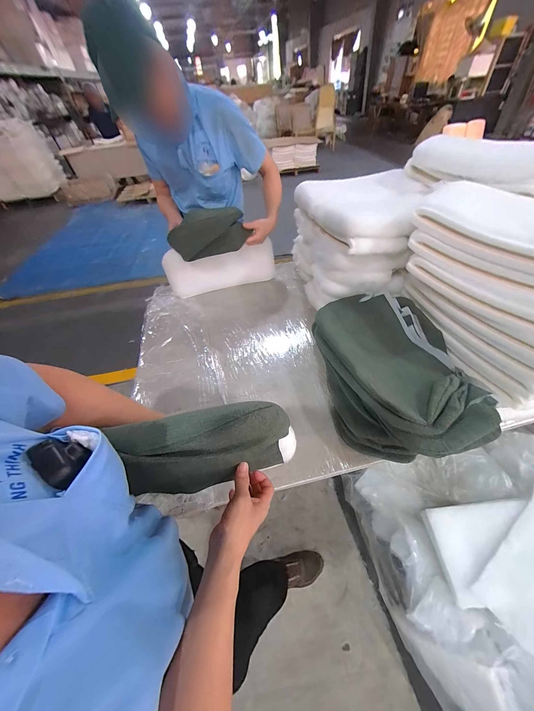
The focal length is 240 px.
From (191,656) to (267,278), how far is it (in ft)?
3.76

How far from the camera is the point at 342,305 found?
0.77 metres

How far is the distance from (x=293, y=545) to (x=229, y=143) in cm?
168.2

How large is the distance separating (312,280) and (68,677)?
103.9 cm

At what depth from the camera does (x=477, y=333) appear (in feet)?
1.99

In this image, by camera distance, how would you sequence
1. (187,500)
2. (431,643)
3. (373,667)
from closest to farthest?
1. (187,500)
2. (431,643)
3. (373,667)

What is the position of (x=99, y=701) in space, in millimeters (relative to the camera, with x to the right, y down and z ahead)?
(-110, 227, 167)

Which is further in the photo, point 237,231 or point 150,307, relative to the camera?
point 150,307

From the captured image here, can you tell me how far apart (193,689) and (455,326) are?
2.748ft

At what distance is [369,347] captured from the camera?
27.19 inches

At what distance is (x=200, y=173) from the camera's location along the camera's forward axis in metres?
0.88

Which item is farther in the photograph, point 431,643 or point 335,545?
point 335,545

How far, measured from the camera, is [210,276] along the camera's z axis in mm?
1062

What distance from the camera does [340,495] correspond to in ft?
3.97

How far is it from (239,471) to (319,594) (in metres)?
0.97

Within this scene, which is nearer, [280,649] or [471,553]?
[471,553]

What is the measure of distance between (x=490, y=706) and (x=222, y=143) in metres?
1.92

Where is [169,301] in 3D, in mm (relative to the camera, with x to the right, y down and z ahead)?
(-439, -247, 1095)

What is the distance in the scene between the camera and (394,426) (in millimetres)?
511

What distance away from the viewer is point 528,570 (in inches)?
30.41

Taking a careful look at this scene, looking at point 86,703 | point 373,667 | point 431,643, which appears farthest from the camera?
point 373,667

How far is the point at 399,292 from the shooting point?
0.83 meters

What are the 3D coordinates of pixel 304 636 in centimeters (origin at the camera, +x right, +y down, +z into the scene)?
(14.0, 105.3, 93.8)
